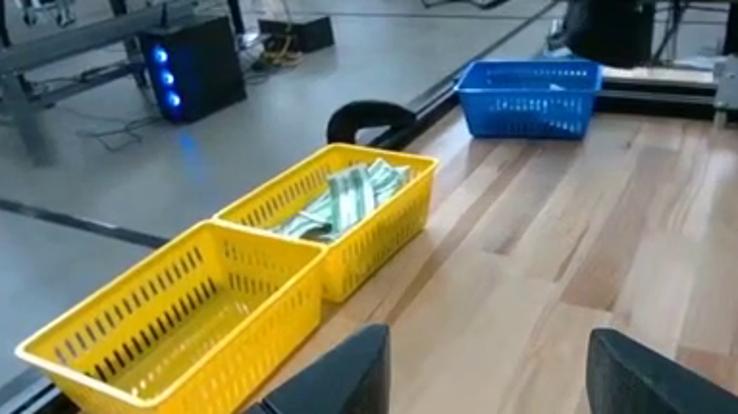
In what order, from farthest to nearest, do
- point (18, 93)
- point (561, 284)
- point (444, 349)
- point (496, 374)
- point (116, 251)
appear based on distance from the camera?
point (18, 93), point (116, 251), point (561, 284), point (444, 349), point (496, 374)

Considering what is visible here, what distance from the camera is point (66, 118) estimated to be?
395.2cm

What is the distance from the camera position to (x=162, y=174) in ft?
9.93

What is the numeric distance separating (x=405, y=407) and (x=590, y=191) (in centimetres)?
30.4

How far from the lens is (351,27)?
528.6 centimetres

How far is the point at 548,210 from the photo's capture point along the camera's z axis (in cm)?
53.9

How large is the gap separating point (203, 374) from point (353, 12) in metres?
5.44

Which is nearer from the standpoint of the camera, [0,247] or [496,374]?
[496,374]

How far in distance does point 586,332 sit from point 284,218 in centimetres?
25.7

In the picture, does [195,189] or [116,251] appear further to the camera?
[195,189]

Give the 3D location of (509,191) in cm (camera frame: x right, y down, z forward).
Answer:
(13.2, -1.4, 58.0)

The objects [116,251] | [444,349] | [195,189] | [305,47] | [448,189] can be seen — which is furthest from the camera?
[305,47]

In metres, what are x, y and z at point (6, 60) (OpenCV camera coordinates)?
(-1.661, -0.669, 3.140)

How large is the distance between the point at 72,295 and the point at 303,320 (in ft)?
6.60

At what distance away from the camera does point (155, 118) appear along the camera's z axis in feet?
12.48

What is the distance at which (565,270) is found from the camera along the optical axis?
1.486ft

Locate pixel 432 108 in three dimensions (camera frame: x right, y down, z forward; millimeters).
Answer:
(77, -116, 751)

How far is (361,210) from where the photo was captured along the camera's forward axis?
1.628 feet

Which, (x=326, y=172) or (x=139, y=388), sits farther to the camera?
(x=326, y=172)

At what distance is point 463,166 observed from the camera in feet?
2.11

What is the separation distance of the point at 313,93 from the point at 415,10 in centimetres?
194.9

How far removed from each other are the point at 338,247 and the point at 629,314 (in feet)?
0.66

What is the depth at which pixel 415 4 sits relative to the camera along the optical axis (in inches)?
215.57
